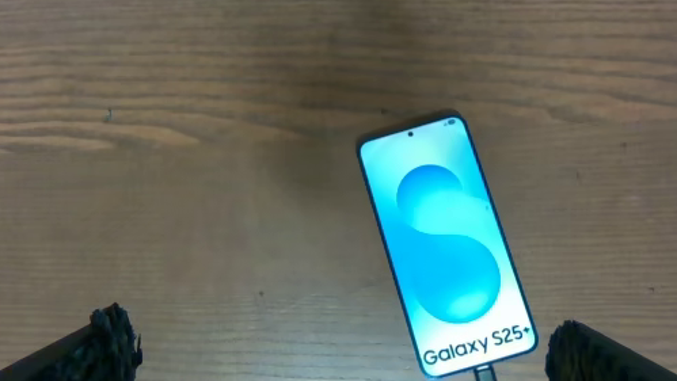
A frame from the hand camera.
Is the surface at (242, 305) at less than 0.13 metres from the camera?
no
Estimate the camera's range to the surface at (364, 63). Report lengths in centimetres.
around 31.4 centimetres
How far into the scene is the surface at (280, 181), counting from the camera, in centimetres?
around 30.3 centimetres
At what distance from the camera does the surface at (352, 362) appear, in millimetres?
around 282 millimetres
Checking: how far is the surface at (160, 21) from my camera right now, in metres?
around 0.328 metres
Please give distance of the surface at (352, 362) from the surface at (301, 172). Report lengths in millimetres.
around 129 millimetres
